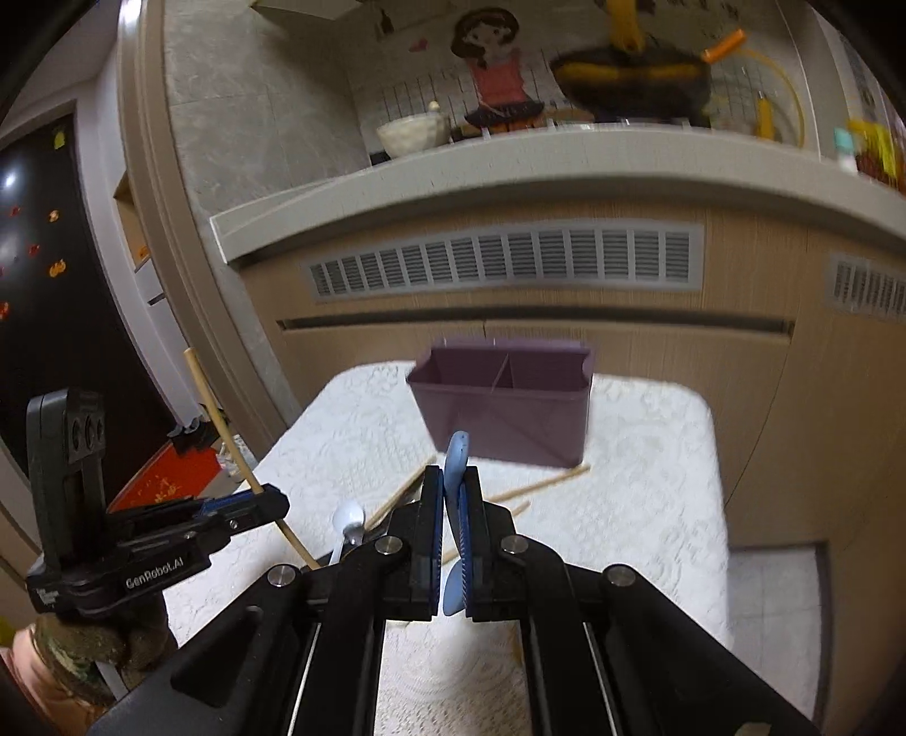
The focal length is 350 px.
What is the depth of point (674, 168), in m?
0.245
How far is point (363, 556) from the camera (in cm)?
7.4
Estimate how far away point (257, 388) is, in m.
0.685
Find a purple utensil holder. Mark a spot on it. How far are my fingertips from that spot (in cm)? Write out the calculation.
Where the fingertips would meet: pixel (453, 480), depth: about 12.9 cm
Purple utensil holder: pixel (517, 397), depth: about 30.8 cm
Ahead = object depth - fingertip depth = 30.8 - 12.9 = 17.9 cm
Right of the fingertips: about 5.8 cm
Down from the fingertips: about -2.5 cm
Straight-line distance = sqrt(ahead^2 + right^2 + down^2) = sqrt(17.9^2 + 5.8^2 + (-2.5)^2) = 19.0 cm
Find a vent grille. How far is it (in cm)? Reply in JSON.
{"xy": [605, 254], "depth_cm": 35.4}
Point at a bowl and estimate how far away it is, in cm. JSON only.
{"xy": [413, 133], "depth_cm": 41.0}
